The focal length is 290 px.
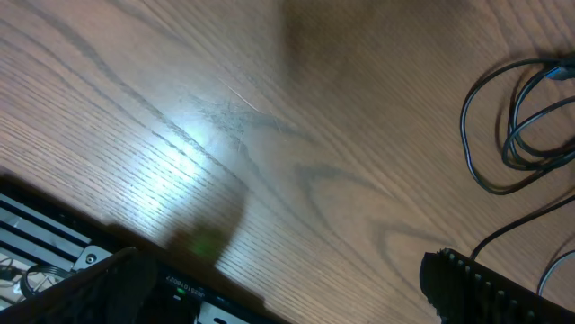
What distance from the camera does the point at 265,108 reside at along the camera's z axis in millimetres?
279

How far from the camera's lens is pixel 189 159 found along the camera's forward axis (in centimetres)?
28.7

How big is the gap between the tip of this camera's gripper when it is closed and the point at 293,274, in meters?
0.261

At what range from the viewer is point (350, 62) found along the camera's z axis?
27.3 centimetres

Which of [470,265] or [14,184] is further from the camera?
[14,184]

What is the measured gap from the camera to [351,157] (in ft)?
0.988

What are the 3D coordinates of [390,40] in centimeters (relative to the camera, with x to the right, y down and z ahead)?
(9.3, -11.4, 27.0)

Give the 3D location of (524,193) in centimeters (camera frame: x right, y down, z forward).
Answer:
(27.0, 3.5, 33.3)

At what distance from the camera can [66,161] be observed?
27.7 cm

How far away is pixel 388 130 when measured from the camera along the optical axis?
11.67 inches

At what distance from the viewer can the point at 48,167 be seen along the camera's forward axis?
0.909 ft

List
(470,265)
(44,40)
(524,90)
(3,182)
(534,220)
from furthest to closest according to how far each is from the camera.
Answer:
(534,220) → (524,90) → (3,182) → (44,40) → (470,265)

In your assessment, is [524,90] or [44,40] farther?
[524,90]

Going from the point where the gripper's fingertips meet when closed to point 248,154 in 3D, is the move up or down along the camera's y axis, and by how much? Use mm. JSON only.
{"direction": "up", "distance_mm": 42}

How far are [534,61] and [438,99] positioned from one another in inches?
3.95

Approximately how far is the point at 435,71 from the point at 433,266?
9.68 inches

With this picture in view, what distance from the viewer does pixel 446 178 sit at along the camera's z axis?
0.319 m

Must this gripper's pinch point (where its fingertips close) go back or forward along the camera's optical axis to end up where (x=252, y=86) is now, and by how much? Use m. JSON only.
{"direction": "forward", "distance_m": 0.176}

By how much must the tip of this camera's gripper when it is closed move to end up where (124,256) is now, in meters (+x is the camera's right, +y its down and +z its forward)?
(-0.045, -0.008, -0.015)

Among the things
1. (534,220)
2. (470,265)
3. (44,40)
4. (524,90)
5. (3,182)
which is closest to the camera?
(470,265)

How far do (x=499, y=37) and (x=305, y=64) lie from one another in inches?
7.49

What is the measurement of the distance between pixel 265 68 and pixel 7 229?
11.19 inches

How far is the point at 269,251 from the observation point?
327 millimetres

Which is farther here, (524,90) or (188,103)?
(524,90)

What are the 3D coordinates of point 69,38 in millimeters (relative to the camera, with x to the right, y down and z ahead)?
(-188, -106, 246)

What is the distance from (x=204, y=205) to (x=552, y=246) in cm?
42.5

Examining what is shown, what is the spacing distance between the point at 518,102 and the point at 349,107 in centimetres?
17.9
